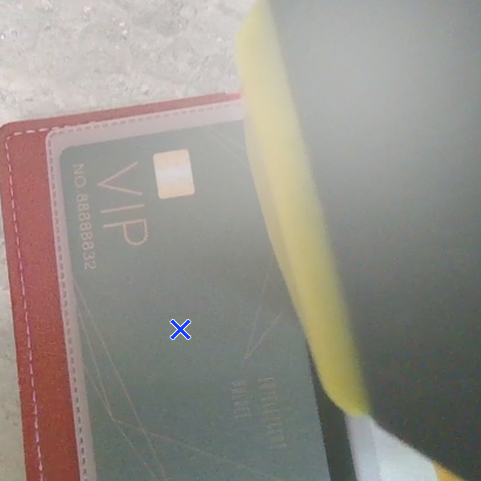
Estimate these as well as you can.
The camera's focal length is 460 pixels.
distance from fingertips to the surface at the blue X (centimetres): 1.1
